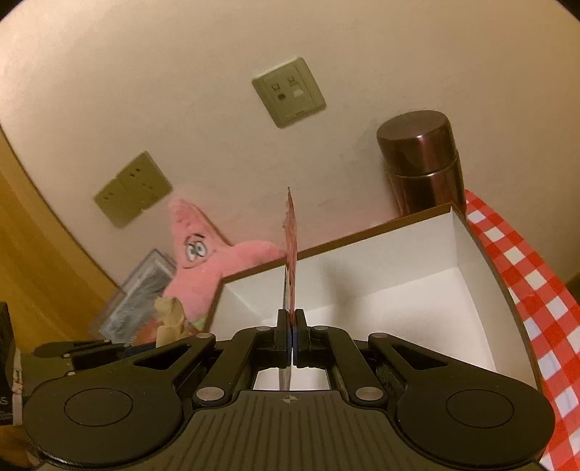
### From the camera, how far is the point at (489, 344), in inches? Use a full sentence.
In camera coordinates, the point at (489, 344) has a depth of 9 inches.

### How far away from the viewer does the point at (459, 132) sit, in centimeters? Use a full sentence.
The distance from the camera to the point at (459, 132) is 39 centimeters.

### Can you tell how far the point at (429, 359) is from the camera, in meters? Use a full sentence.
The estimated depth of the point at (429, 359) from the camera is 0.08 meters.

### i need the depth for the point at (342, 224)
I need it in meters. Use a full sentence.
The estimated depth of the point at (342, 224) from the camera is 0.50 meters.

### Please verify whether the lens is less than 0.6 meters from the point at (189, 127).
Yes

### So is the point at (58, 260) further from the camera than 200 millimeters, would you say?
Yes

